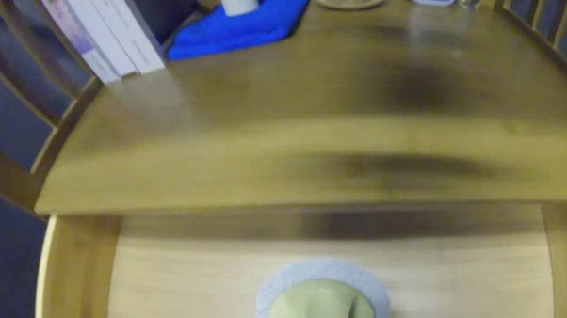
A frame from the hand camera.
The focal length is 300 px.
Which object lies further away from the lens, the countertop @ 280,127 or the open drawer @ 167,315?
the open drawer

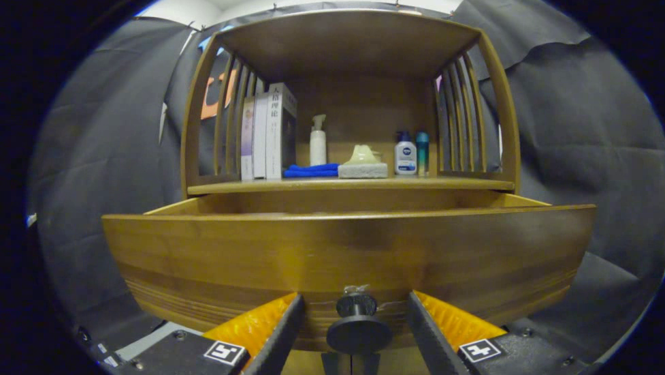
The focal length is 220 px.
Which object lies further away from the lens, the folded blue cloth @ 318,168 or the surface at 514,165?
the folded blue cloth @ 318,168

